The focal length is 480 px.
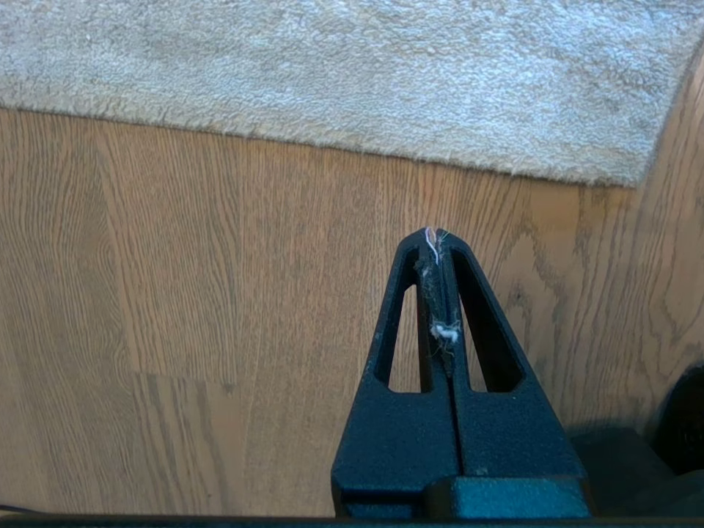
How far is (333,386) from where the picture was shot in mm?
543

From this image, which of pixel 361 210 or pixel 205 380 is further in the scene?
pixel 205 380

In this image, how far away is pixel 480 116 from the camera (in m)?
0.388

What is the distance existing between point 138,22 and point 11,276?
316 mm

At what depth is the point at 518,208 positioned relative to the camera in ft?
1.435

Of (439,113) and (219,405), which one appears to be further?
(219,405)

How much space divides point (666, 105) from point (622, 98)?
4.4 cm

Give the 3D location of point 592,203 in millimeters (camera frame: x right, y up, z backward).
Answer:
(225, 56, -427)

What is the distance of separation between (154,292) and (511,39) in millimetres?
422

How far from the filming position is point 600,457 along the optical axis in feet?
1.484

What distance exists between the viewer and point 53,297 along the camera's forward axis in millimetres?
542

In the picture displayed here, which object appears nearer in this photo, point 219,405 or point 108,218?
point 108,218

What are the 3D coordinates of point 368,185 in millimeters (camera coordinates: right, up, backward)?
(16, 73, -442)

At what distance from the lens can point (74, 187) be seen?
48.0 centimetres

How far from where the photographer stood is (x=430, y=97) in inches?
15.40

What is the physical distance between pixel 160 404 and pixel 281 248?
0.267m

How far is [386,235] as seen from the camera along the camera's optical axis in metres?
0.461

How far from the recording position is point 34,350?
57.8 cm

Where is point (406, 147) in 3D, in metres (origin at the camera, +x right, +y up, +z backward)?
(0.047, 0.100, -0.407)

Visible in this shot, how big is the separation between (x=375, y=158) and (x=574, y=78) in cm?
17.7

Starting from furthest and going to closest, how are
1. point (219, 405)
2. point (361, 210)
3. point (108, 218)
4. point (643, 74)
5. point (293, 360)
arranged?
1. point (219, 405)
2. point (293, 360)
3. point (108, 218)
4. point (361, 210)
5. point (643, 74)

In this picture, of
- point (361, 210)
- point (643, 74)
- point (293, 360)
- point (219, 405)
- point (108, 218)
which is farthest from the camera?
point (219, 405)

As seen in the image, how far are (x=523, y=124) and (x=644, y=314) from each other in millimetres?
247
